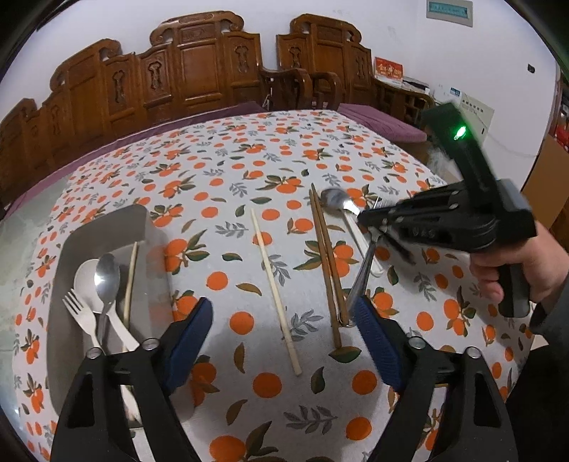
What depth would a depth sensor at the camera report for the surface at (304, 82)?
A) 27 cm
B) 40 cm
C) 60 cm
C

What depth would a depth sensor at the camera report for the surface at (139, 105)?
A) 81 cm
B) 158 cm
A

What depth would a depth sensor at the camera report for the surface at (115, 346)?
A) 47 cm
B) 8 cm
C) 14 cm
D) 26 cm
C

What depth would a depth sensor at the camera report for the surface at (233, 57)?
A) 32 cm
B) 53 cm
C) 86 cm
C

What depth would a depth sensor at the camera report for the surface at (207, 167)?
A) 18 cm
B) 34 cm
C) 64 cm
B

What depth would a depth sensor at the camera report for the surface at (265, 364)?
A) 29 cm
B) 15 cm
B

Compute the depth of the surface at (256, 100) in camera coordinates.
A) 439 cm
B) 104 cm
C) 168 cm
D) 272 cm
B

Judging from the image, how far is the surface at (115, 346) from the surface at (265, 364)?
A) 23 cm
B) 14 cm
B

